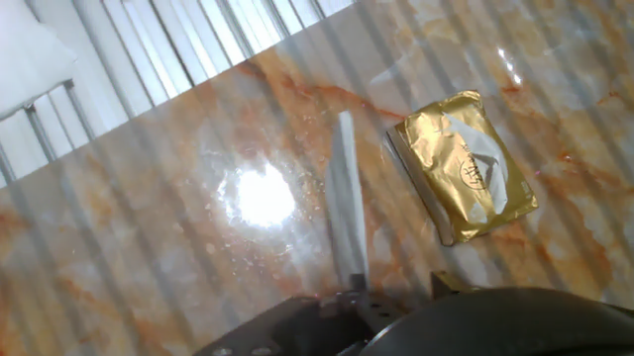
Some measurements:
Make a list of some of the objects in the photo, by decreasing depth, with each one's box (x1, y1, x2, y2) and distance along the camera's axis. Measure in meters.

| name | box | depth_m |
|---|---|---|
| white paper | [0, 0, 75, 120] | 0.465 |
| gold tissue pack | [387, 91, 538, 245] | 0.424 |
| white paper | [444, 113, 508, 214] | 0.422 |

